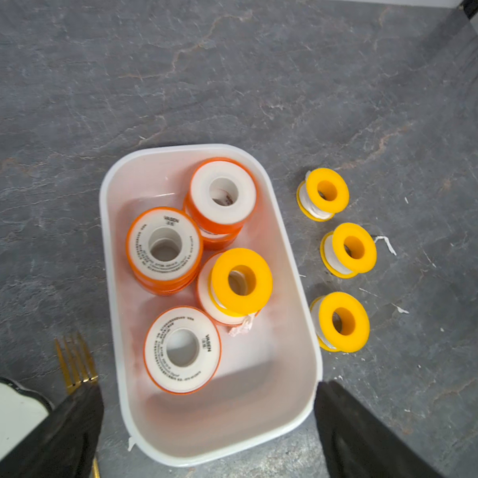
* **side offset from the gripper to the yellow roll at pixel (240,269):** Right: 32 millimetres
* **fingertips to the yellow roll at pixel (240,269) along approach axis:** 156 millimetres
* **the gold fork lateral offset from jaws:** Left: 119 millimetres
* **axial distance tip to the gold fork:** 106 millimetres
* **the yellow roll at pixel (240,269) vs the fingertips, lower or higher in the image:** Higher
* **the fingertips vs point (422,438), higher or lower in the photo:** Higher
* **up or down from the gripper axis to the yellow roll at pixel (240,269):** Down
